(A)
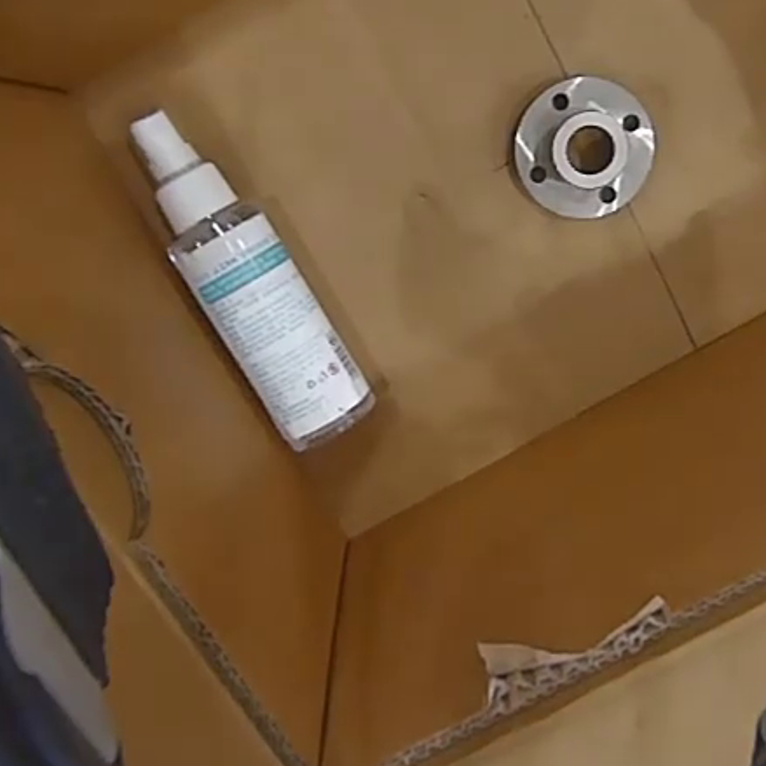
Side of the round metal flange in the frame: right.
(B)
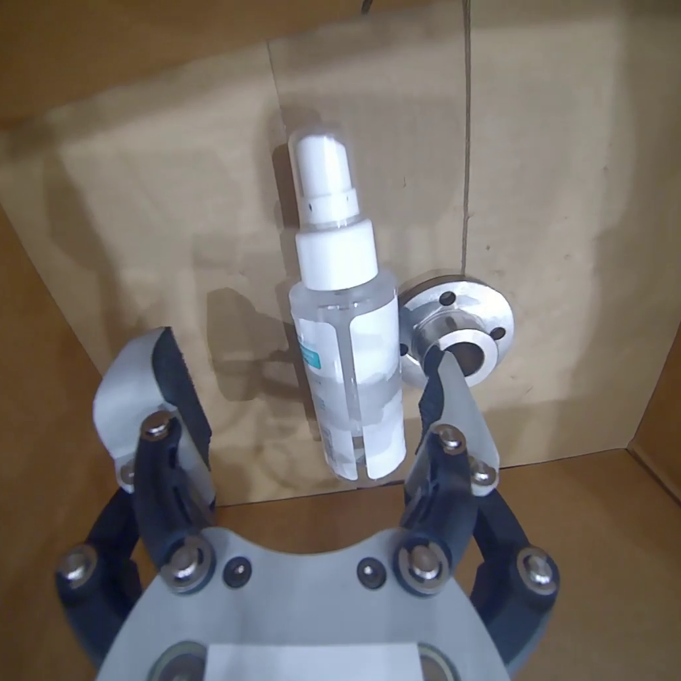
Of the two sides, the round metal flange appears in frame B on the right.
